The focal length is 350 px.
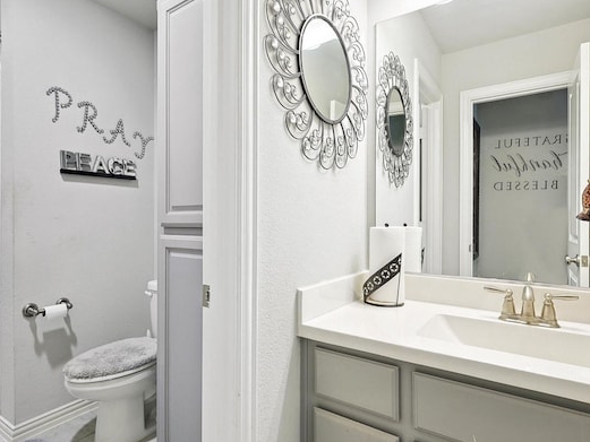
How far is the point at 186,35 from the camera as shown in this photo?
53.1 inches

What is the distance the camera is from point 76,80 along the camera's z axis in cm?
202

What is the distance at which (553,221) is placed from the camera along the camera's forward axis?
3.99ft

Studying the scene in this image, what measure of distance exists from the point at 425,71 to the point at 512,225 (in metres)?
0.69

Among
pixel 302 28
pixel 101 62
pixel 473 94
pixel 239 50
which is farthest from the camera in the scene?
pixel 101 62

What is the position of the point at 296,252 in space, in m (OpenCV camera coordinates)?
(0.00, 0.10, 1.10)

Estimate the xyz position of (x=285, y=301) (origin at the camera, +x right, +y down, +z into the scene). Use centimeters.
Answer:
(-3, 24, 107)

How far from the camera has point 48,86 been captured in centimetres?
188

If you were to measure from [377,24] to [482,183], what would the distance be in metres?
0.79

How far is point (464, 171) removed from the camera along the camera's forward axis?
138cm

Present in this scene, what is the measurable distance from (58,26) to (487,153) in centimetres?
227

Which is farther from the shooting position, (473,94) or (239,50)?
(473,94)

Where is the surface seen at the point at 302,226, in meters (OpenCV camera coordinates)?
(0.02, 0.02, 1.13)

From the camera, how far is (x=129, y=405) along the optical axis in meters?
1.74

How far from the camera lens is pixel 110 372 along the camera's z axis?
161 cm

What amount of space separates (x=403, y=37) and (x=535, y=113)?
588 mm

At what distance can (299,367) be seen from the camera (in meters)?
1.13

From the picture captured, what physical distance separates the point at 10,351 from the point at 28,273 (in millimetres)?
400

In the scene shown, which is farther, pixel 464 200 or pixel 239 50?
pixel 464 200

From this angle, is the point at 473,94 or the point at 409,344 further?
the point at 473,94

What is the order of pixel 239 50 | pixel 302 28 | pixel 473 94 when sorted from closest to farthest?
pixel 239 50 < pixel 302 28 < pixel 473 94

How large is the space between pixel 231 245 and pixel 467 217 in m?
0.94

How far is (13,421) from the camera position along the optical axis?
1724 millimetres
